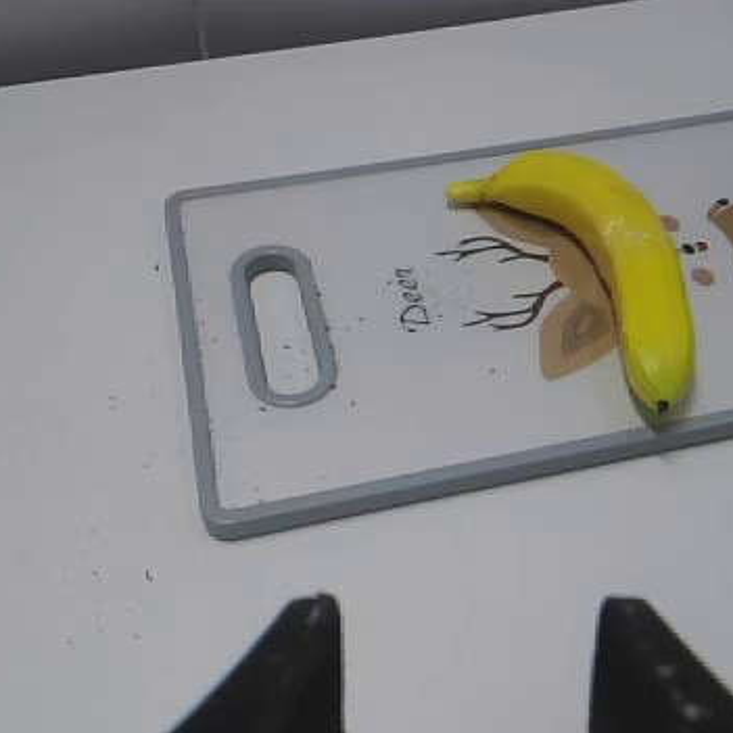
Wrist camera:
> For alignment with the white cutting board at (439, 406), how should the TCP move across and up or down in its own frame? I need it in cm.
Left by 0.8 centimeters; down by 8.4 centimeters
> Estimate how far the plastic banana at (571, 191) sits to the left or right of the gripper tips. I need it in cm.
Right by 5.4 centimeters
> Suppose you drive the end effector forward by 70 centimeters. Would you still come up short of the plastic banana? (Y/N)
N
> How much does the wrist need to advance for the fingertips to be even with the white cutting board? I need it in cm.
Approx. 31.4 centimeters
